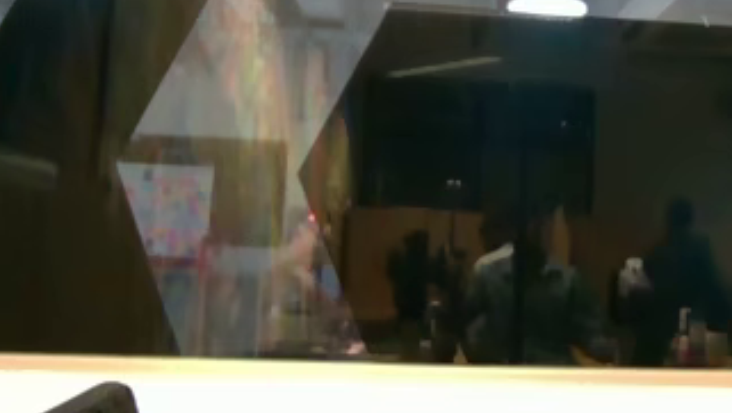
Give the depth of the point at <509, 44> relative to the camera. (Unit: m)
Roughly 0.898 meters from the viewpoint.
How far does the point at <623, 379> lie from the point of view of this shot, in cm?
About 84.3 centimeters from the camera.
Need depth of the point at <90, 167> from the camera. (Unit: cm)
91.2 centimeters, roughly.
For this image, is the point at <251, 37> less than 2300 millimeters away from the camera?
Yes.
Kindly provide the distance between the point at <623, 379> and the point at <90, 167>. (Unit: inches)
My estimate is 26.2 inches.
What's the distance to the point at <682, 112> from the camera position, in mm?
The point at <682, 112> sits about 879 millimeters away.
